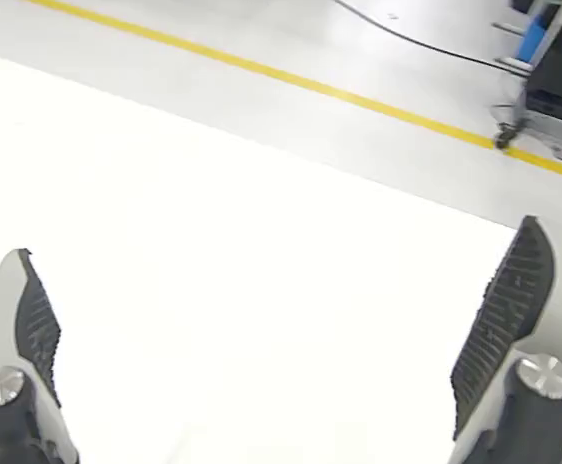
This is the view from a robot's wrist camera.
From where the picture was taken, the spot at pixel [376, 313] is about 37.8 cm away.
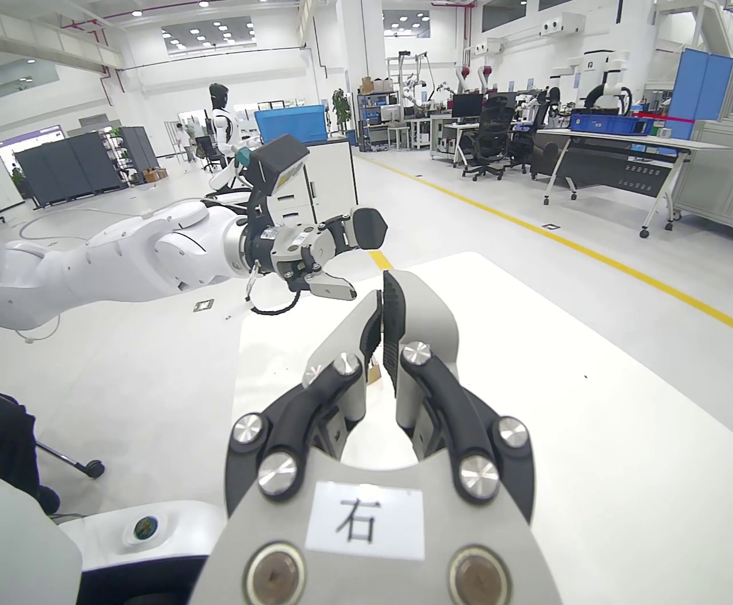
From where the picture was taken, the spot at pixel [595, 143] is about 254.9 cm away.
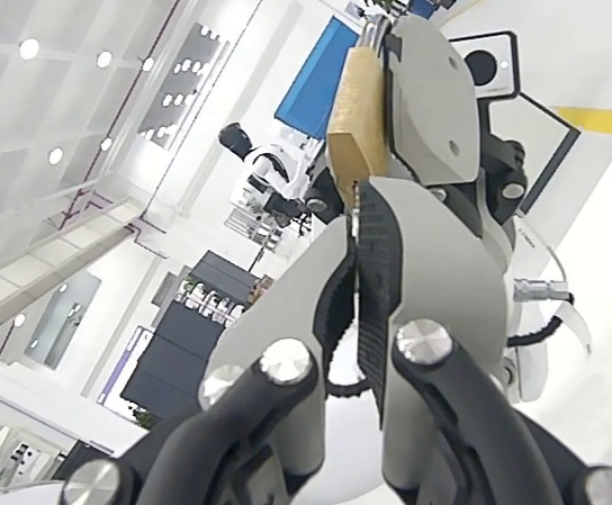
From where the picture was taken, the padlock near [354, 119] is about 18.2 cm away.
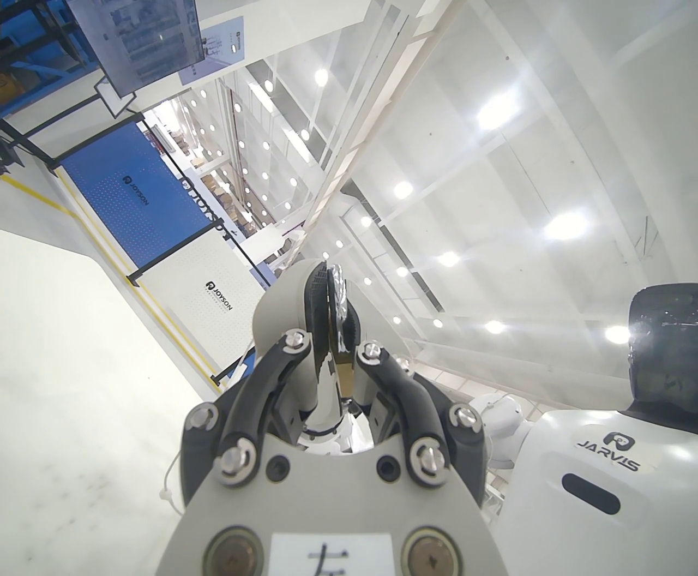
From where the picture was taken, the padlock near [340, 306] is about 14.2 cm away.
